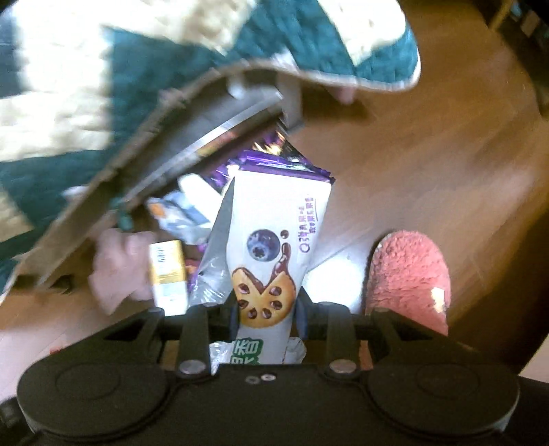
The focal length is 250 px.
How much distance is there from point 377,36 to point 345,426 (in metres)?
0.271

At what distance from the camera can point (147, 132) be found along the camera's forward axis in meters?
0.233

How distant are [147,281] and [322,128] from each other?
1.222ft

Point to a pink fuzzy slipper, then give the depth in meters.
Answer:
(408, 278), 0.286 meters

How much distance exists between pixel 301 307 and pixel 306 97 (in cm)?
41.1

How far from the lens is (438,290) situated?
27.2 centimetres

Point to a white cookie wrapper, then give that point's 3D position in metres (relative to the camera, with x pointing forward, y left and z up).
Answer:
[274,247], at (0.119, -0.003, -0.007)

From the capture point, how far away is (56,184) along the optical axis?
7.02 inches

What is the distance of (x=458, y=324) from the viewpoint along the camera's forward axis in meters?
0.330

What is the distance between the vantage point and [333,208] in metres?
0.382

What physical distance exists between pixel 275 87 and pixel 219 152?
0.454 feet

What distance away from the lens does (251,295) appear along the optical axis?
0.393 feet

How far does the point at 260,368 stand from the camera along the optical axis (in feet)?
0.189

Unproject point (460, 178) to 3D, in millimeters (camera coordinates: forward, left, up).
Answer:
(357, -345, 98)

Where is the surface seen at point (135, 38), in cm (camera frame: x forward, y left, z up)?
(11.9, 9.1, 13.2)

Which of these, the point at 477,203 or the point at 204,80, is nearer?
the point at 204,80

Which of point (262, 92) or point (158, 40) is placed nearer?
point (158, 40)

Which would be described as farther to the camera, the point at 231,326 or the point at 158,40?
the point at 158,40

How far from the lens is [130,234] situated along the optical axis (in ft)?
1.167

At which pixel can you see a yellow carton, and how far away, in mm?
(168, 270), 351 mm
